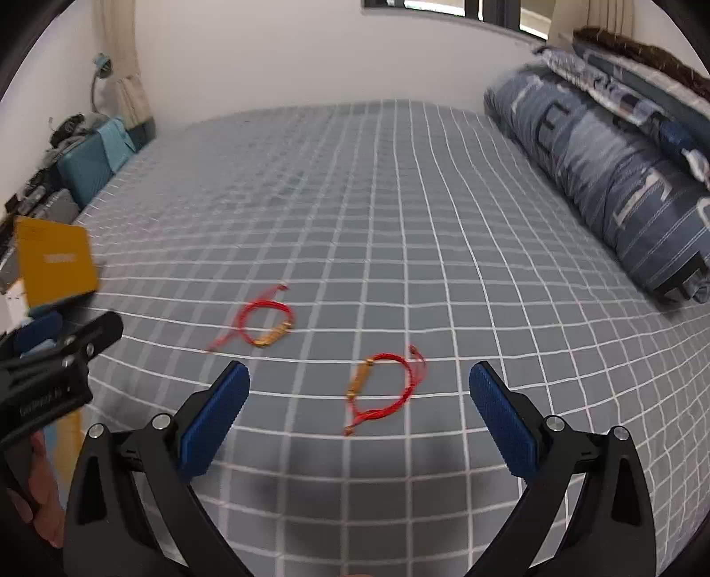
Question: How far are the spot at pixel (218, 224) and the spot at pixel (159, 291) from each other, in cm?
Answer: 17.0 centimetres

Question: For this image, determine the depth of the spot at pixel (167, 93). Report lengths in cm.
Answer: 71.4 centimetres

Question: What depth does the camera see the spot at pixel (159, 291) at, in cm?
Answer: 31.4 centimetres

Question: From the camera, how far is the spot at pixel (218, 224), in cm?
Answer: 43.1 centimetres

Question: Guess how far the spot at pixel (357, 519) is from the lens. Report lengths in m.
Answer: 0.153 metres

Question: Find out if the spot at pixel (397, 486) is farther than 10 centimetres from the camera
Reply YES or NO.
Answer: YES

